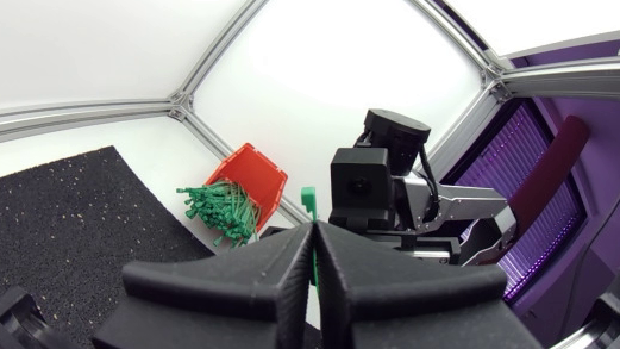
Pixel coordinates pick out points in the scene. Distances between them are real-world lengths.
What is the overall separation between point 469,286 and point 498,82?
32.74 inches

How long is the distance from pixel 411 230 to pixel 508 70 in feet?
2.122

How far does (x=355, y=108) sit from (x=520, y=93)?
0.508 m

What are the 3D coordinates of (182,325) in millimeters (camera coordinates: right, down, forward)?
(-21, 25, 36)

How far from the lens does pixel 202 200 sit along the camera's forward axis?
441 millimetres

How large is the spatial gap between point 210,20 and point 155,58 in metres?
0.190

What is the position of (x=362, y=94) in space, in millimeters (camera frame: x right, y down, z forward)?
(150, -228, 740)

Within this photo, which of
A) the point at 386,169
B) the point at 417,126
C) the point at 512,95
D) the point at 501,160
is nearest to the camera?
the point at 386,169

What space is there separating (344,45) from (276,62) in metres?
0.205

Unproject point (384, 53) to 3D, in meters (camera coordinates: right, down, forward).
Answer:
(0.217, -0.348, 0.701)

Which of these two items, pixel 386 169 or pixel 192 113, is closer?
pixel 386 169

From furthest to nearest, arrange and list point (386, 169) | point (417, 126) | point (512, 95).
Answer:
point (512, 95) → point (417, 126) → point (386, 169)

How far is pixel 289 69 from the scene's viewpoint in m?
0.742

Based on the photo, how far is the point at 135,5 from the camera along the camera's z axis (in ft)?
1.194

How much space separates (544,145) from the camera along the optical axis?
2.196 m

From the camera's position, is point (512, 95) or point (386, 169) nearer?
point (386, 169)

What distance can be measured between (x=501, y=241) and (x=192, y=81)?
0.887 metres

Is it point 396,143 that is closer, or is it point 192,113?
point 396,143

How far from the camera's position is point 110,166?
0.400 metres

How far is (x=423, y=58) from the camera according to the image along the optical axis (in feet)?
2.272

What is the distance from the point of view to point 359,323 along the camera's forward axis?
0.126 ft

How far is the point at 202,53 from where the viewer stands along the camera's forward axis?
718mm

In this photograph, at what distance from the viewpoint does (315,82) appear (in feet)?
2.442
